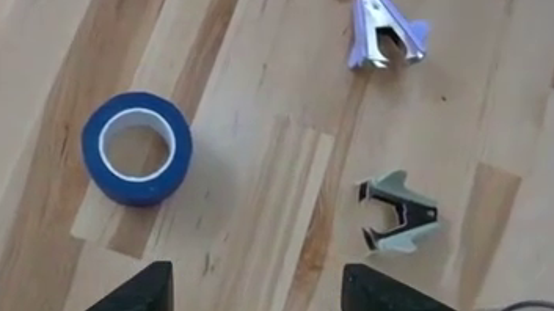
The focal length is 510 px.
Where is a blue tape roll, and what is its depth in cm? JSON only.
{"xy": [137, 109], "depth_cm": 28.6}
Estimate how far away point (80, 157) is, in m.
0.301
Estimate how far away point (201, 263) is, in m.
0.297
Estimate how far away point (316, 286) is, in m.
0.301
